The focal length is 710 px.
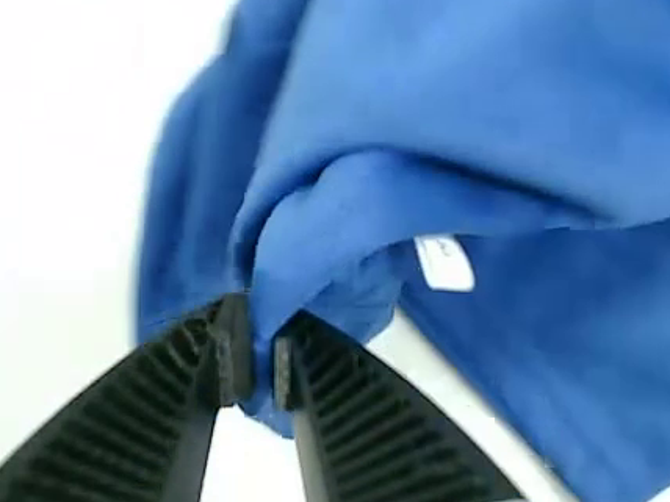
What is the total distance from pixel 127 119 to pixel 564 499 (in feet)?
0.645

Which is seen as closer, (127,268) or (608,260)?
(608,260)

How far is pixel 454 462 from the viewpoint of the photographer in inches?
3.61

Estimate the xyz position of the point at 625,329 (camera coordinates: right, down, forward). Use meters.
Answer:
(0.085, 0.023, 0.216)

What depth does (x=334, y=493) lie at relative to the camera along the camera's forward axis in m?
0.089

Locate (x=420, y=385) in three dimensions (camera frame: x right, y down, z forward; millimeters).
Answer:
(29, 45, 243)

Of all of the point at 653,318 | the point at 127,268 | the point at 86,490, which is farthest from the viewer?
the point at 127,268

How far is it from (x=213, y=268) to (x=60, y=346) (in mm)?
90

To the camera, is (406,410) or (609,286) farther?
(609,286)

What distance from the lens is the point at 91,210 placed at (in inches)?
10.38

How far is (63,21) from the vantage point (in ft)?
0.831

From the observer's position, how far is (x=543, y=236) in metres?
0.216

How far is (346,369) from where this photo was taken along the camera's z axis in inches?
4.37

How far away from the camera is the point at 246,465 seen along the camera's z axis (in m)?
0.264

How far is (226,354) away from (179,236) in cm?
12.3

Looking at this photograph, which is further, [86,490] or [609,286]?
[609,286]

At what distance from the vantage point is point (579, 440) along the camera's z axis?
22.0 centimetres

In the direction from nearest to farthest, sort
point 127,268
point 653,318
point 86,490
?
point 86,490 → point 653,318 → point 127,268

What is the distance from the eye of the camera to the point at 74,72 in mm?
256

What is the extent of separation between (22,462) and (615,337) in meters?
0.177

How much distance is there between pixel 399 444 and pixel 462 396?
148 millimetres

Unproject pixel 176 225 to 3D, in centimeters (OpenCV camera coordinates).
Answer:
(-5.3, -0.8, 23.2)

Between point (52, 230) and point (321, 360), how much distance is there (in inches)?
7.48
